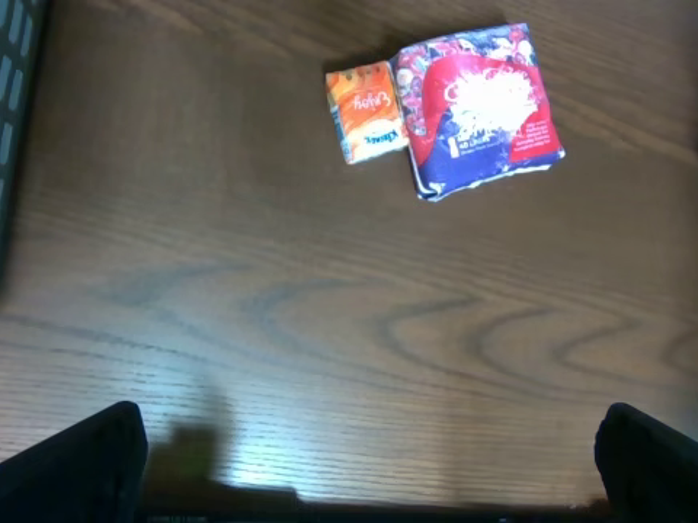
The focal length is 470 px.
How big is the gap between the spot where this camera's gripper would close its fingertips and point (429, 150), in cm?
32.0

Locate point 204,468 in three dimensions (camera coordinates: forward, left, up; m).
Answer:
(0.400, 0.121, -0.174)

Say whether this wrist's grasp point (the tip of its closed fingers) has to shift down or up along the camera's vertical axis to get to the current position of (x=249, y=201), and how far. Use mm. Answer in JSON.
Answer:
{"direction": "up", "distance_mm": 85}

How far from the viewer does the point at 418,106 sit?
380 mm

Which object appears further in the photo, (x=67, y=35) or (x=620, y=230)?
(x=620, y=230)

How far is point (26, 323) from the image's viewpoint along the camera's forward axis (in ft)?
1.221

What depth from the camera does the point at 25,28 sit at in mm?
321

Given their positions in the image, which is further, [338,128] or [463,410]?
[463,410]

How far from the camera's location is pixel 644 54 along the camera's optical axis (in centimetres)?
49.0

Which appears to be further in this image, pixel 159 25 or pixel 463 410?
pixel 463 410

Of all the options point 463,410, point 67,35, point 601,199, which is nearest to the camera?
point 67,35

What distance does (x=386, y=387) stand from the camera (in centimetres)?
43.3

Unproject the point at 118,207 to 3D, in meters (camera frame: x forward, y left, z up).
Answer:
(0.385, 0.184, 0.044)

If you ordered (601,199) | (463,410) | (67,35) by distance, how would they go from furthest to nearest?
(601,199) > (463,410) > (67,35)

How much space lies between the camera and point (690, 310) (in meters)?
0.507

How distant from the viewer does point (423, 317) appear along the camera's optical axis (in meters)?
0.440

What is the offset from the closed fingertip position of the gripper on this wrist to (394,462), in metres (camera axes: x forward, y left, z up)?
(0.341, -0.040, -0.153)

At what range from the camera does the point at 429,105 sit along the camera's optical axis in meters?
0.378

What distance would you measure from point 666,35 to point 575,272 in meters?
0.283

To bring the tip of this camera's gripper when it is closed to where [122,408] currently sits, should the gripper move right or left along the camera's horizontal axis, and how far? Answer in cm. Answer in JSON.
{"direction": "left", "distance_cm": 4.6}

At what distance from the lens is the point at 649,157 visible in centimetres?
49.2

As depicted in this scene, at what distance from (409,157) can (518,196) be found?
0.118 metres

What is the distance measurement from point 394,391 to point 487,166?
21.8 cm

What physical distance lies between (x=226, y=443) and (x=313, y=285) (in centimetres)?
15.3

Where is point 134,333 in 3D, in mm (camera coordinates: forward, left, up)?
(388, 173, -58)

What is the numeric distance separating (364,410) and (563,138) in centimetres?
33.3

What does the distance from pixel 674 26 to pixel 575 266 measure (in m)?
0.291
